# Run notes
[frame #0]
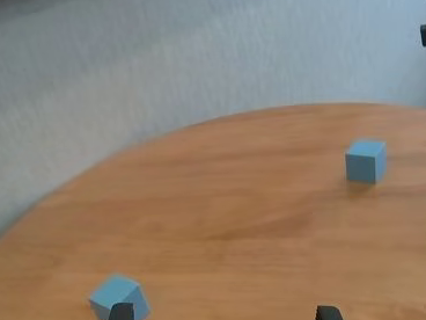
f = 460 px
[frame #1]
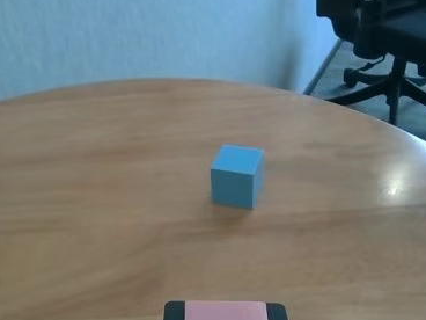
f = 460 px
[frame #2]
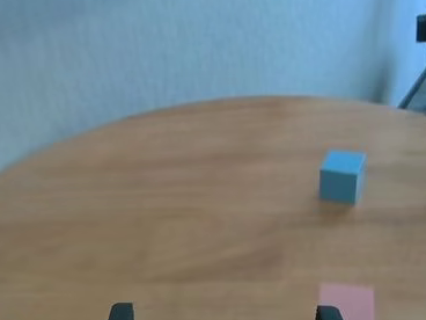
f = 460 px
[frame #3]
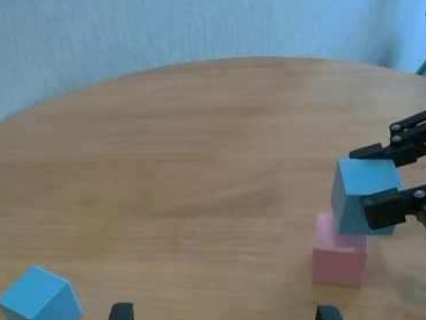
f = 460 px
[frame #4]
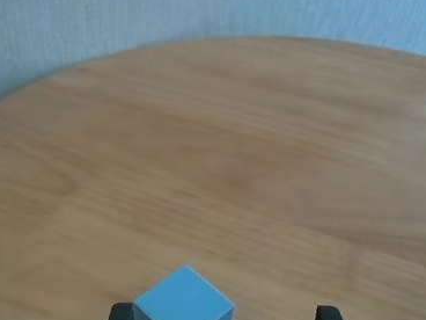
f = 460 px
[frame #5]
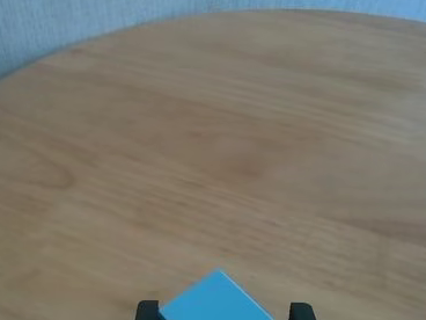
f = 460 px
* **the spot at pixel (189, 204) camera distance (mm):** 246
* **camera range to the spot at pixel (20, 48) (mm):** 357
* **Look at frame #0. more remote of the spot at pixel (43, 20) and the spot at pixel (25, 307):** spot at pixel (43, 20)
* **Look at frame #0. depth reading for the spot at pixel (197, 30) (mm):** 743
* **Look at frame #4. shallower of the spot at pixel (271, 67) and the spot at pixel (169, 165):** spot at pixel (169, 165)
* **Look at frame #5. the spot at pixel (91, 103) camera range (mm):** 317
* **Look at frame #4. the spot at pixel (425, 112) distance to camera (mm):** 391
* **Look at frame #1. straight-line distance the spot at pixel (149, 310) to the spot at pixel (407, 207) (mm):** 186
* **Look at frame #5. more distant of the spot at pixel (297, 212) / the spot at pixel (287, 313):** spot at pixel (297, 212)
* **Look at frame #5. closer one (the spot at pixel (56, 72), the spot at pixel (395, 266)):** spot at pixel (395, 266)
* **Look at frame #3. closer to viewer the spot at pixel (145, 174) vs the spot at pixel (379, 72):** spot at pixel (145, 174)
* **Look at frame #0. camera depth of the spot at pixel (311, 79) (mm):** 1009
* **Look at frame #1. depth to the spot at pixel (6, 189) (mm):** 345
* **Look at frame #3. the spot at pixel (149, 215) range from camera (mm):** 344
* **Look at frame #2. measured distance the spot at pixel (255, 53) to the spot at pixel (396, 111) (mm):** 463
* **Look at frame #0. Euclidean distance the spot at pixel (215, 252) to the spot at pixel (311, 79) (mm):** 688
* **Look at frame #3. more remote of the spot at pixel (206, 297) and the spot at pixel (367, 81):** spot at pixel (367, 81)
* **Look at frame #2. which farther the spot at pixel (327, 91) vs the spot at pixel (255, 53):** spot at pixel (327, 91)
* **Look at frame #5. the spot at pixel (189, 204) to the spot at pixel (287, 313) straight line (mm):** 80
